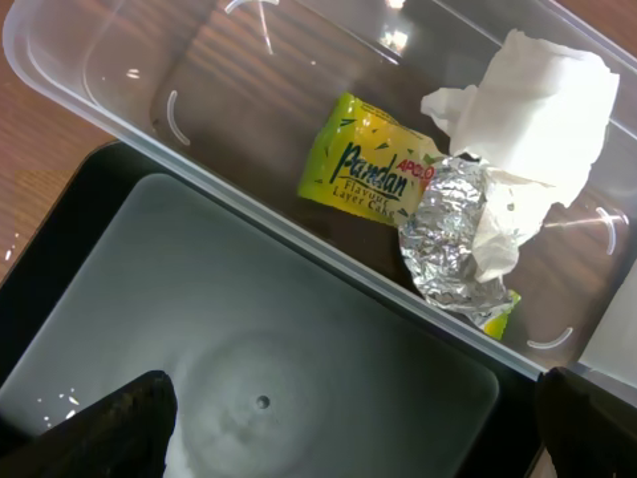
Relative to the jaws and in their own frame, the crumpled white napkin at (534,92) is 7.6 cm right, 4.8 cm up and 12.2 cm forward.
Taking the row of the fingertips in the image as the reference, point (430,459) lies below it.
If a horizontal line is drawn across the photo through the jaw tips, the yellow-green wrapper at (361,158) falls above it.
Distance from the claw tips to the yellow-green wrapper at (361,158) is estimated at 14.6 cm.
